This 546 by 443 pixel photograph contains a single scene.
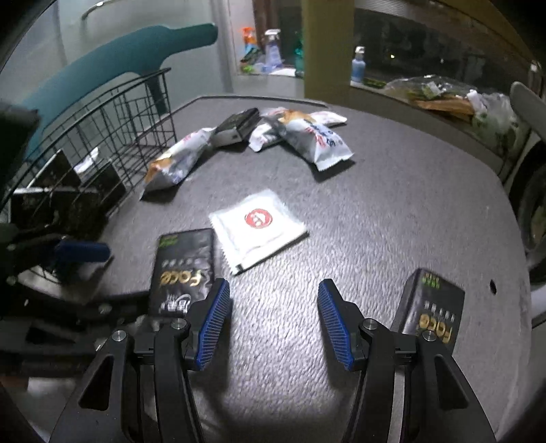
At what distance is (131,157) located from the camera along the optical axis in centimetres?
29.1

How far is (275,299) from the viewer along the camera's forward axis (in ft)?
0.465

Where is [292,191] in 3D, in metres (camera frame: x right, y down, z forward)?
(0.020, -0.036, 0.203)

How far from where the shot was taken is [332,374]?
10.6 centimetres

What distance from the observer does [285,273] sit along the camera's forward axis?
0.153 meters

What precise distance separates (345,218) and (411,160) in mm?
151

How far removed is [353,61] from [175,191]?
968 mm

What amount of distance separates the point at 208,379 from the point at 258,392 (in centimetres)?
3.4

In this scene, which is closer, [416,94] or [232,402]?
[232,402]

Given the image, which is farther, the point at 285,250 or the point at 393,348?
the point at 285,250

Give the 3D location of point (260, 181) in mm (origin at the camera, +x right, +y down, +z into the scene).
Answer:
(-12, -50, 217)

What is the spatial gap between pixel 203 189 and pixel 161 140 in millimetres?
196

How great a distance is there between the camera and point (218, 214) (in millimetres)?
193

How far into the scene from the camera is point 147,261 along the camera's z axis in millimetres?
167

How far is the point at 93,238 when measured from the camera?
186 mm

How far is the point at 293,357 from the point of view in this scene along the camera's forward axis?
11.6cm

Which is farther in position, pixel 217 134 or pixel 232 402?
pixel 217 134
